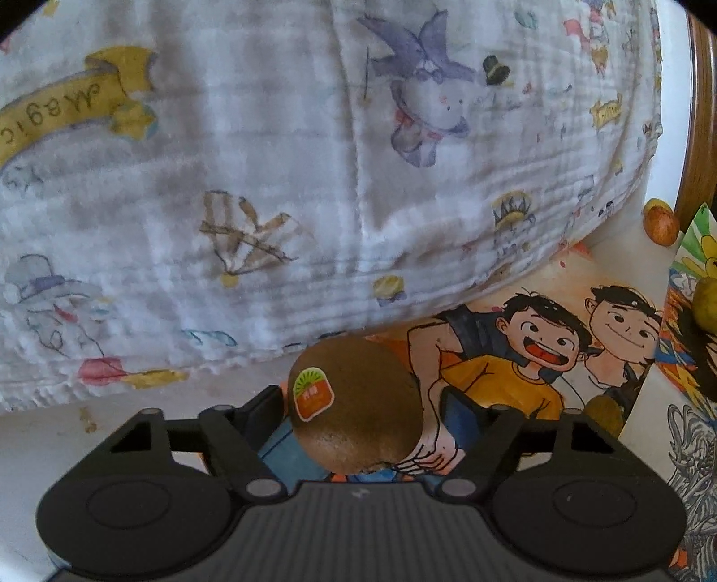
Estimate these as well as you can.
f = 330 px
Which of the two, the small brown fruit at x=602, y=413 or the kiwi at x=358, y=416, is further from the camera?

The small brown fruit

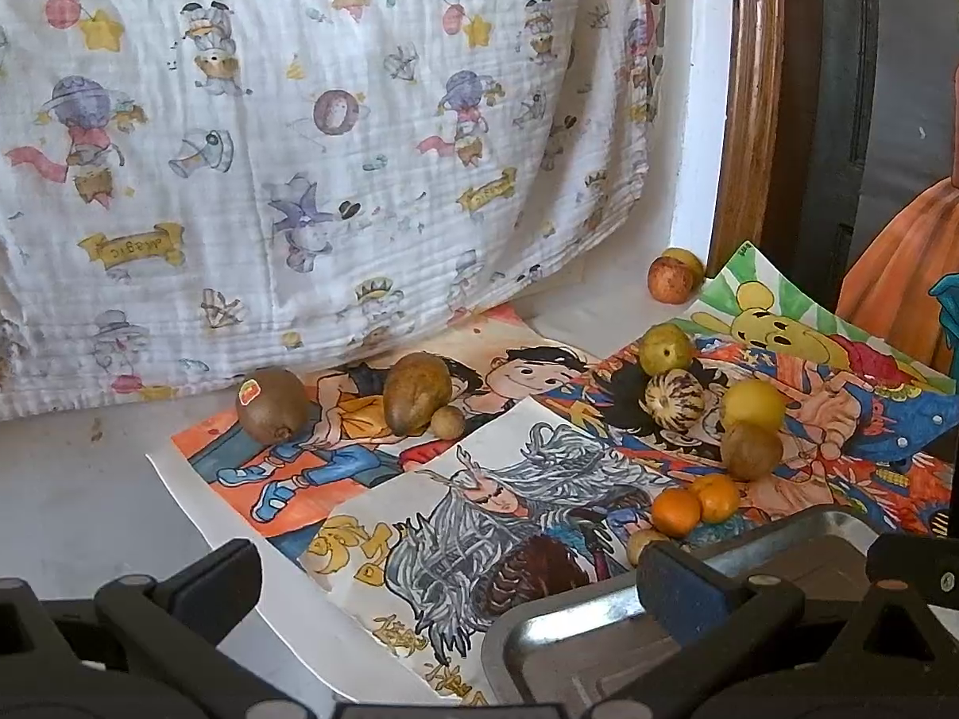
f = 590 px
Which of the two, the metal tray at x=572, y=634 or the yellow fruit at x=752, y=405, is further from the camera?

The yellow fruit

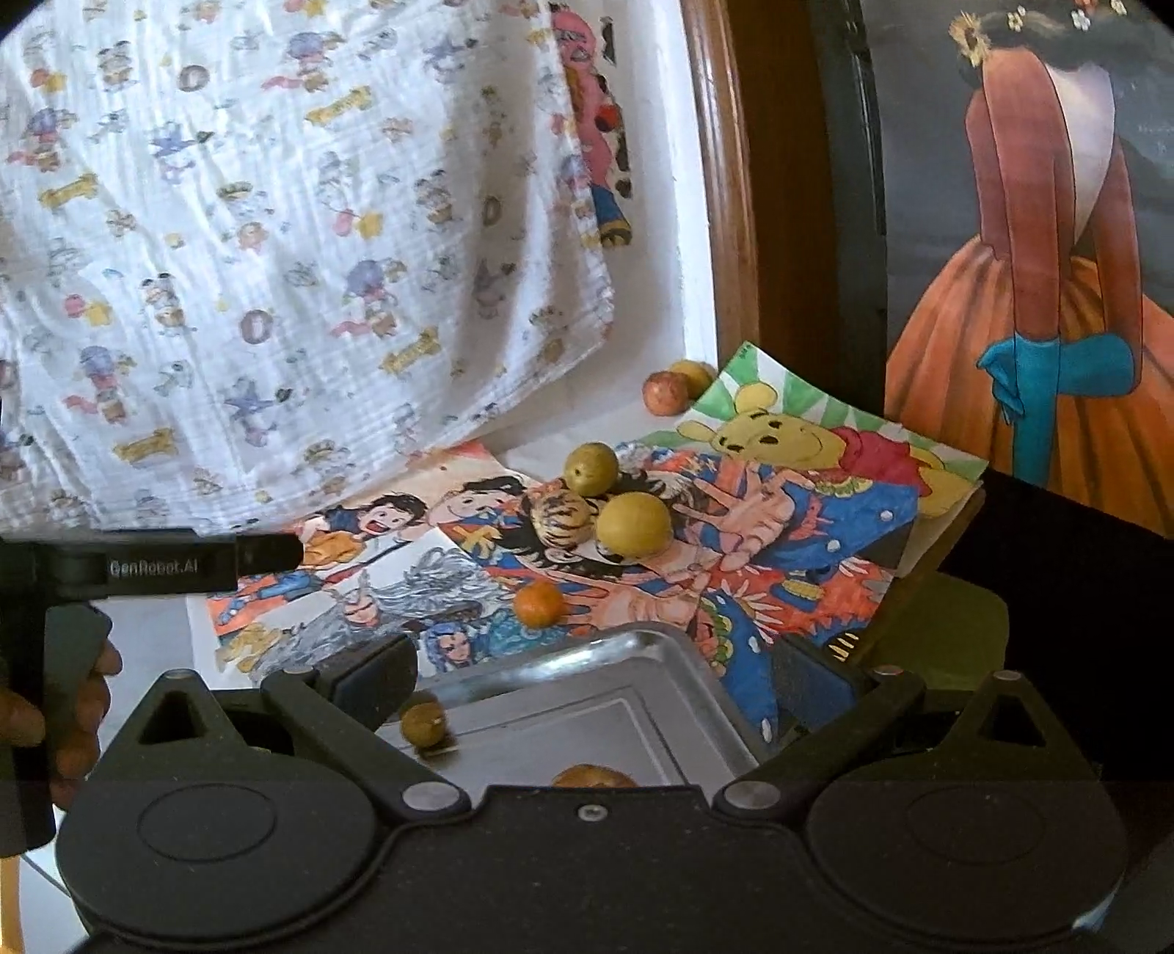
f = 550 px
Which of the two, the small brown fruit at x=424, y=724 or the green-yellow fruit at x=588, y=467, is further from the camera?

The green-yellow fruit

